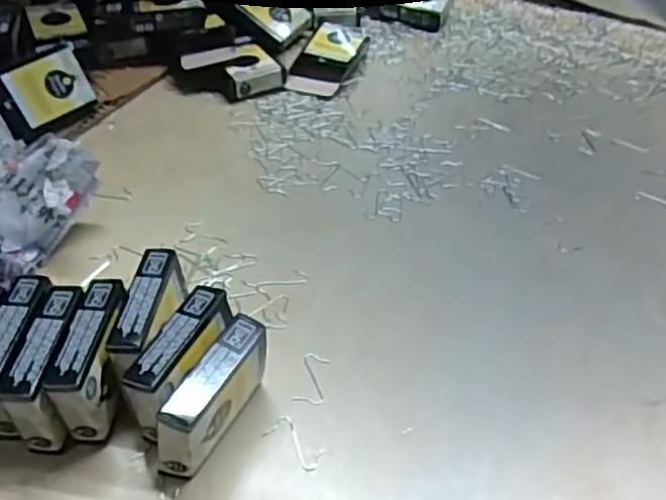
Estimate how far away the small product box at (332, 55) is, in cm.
66.1
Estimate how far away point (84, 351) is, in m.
0.366
